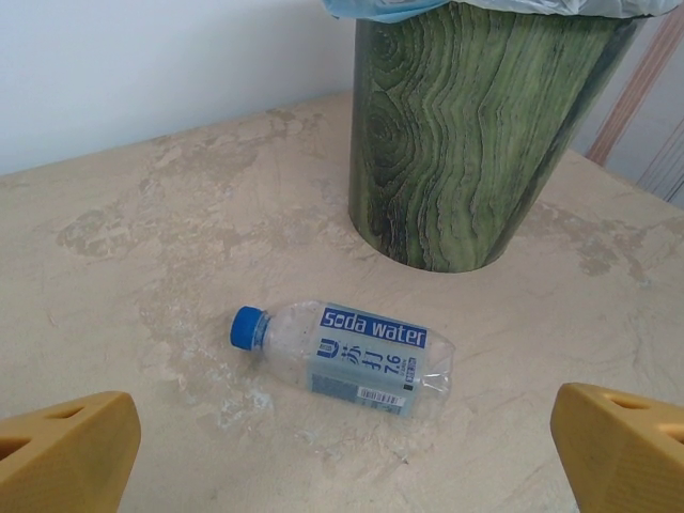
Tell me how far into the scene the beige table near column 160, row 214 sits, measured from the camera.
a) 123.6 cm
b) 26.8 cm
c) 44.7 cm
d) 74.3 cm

c)

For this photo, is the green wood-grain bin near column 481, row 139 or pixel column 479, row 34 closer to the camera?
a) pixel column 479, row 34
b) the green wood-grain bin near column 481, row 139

a)

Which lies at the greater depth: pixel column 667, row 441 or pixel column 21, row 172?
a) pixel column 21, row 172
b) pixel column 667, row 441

a)

